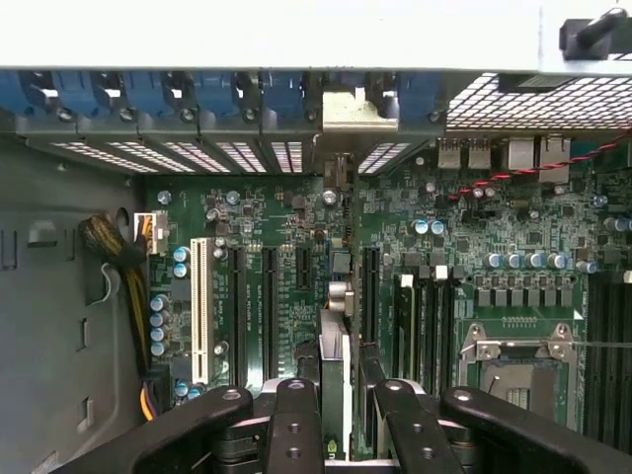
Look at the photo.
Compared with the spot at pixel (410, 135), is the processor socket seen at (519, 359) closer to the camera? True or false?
false
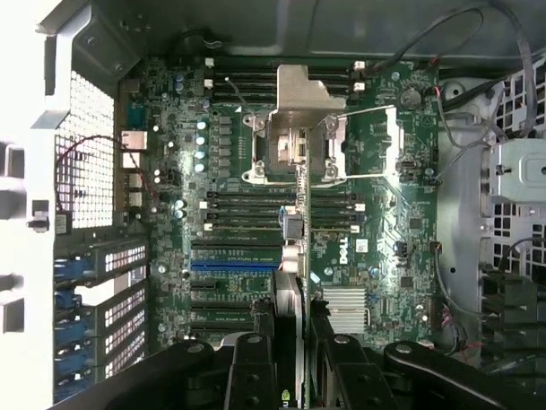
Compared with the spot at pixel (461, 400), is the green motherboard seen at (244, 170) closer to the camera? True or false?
false
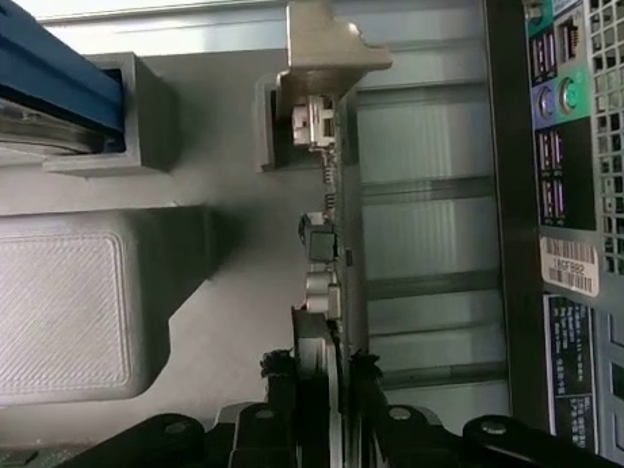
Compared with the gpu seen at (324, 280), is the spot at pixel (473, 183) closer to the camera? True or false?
false
